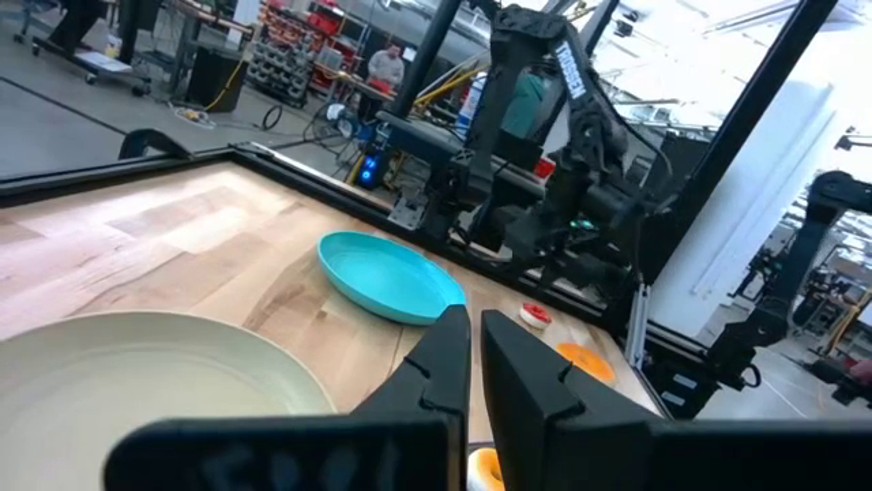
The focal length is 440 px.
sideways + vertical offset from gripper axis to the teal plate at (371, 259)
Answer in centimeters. To center the teal plate at (371, 259) on the tool axis, the gripper moves 9.2cm to the left and 13.1cm down.
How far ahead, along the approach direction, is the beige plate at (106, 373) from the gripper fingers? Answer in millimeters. Roughly 104mm ahead of the tips.
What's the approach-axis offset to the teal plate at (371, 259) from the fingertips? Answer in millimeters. Still 383mm.
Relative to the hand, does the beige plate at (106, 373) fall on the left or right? For the beige plate at (106, 373), it's left.
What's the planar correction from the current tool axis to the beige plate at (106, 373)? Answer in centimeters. To line the gripper up with the beige plate at (106, 373) in its own frame, it should move 19.3cm to the left and 9.0cm down.
